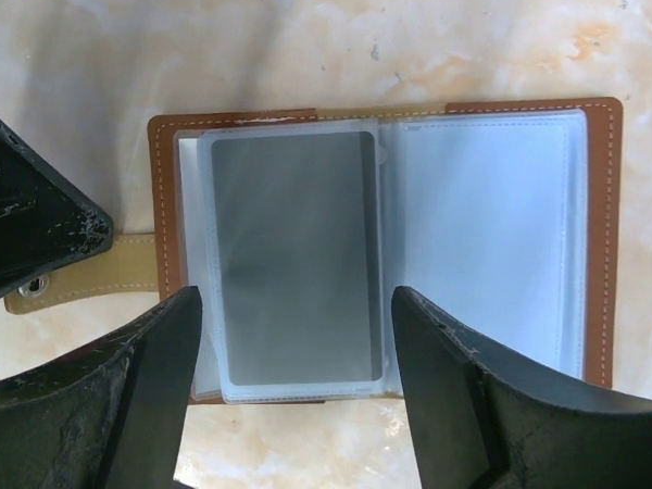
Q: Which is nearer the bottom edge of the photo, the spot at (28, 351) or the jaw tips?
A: The spot at (28, 351)
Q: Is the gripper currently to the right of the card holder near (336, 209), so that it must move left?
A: Nope
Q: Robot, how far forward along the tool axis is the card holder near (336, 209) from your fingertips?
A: Approximately 26 mm
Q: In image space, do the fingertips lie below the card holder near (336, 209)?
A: Yep
